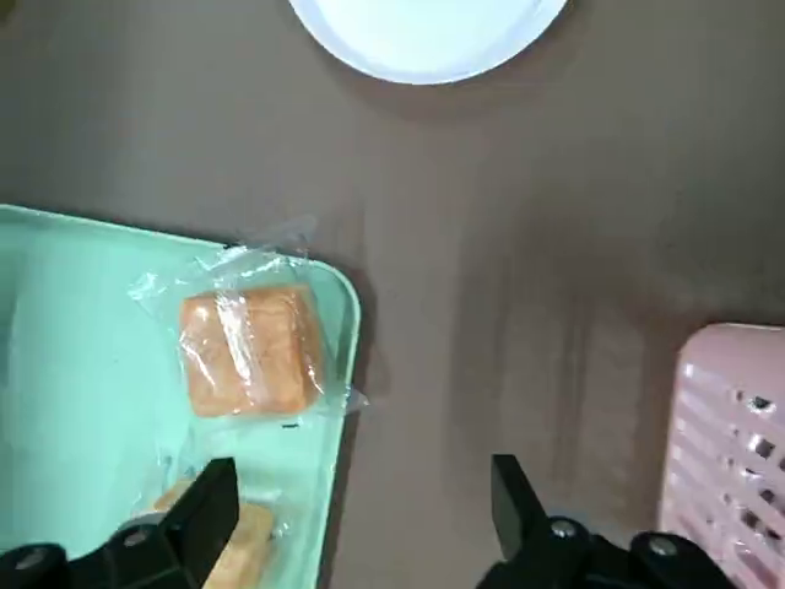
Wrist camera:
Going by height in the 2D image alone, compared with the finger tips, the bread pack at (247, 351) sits higher.
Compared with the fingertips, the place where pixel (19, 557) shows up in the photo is lower.
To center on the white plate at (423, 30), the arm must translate right.
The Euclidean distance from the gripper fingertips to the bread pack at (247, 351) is 14.1 cm.
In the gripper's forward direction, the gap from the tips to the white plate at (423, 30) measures 16.0 cm.
